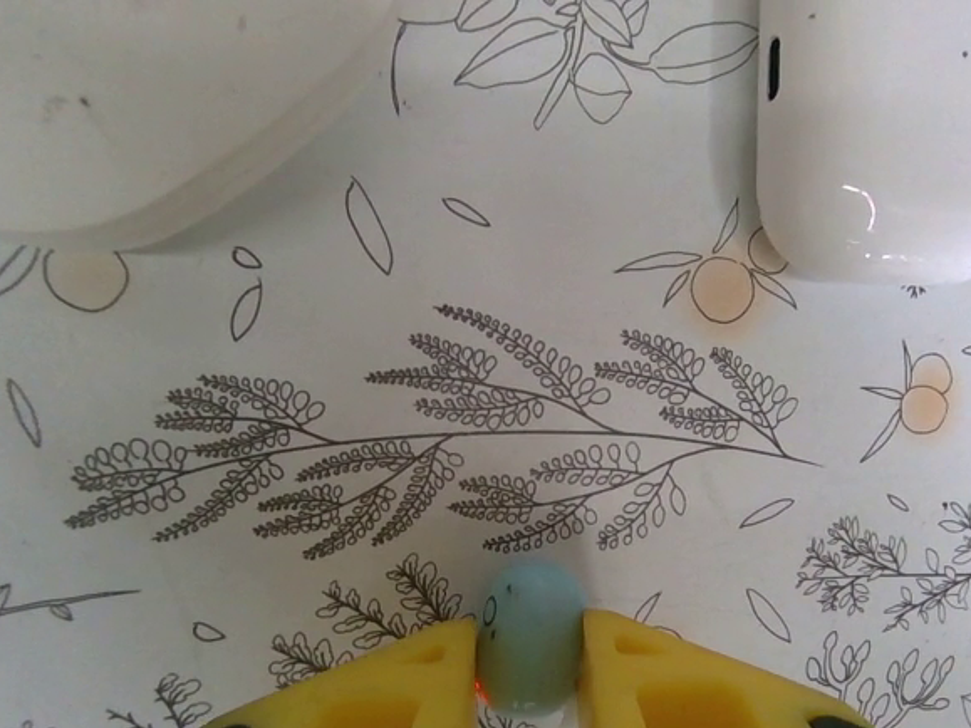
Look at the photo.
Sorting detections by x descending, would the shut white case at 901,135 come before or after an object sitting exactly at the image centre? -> before
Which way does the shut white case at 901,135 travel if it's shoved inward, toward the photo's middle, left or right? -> left
